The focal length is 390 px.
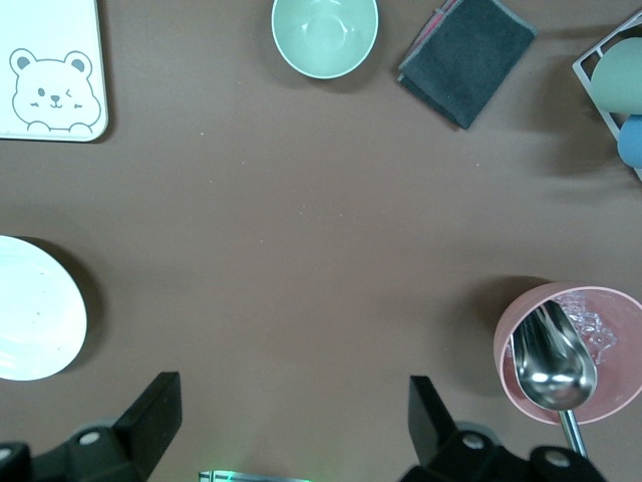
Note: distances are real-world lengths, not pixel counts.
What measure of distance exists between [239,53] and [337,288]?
13.57 inches

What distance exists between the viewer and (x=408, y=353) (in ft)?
1.969

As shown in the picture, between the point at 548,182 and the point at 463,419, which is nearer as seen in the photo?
the point at 548,182

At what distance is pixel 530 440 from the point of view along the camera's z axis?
637mm

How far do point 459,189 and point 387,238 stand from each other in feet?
0.393

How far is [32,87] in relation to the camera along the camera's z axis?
19.74 inches

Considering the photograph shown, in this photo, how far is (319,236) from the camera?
55.4 centimetres

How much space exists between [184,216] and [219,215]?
0.050 metres

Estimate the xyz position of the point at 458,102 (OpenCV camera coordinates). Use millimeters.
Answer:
(171, -177, 489)

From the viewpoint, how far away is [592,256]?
55.7cm

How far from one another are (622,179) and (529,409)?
0.340m

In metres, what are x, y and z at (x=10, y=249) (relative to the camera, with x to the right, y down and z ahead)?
(-0.438, 0.010, 0.538)

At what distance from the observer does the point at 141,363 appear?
24.00 inches

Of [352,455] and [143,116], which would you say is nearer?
[143,116]

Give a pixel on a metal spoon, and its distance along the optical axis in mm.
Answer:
(551, 365), 523 mm

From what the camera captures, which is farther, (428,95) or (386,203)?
(386,203)

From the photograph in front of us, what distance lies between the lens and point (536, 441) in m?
0.638

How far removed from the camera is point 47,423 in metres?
0.640
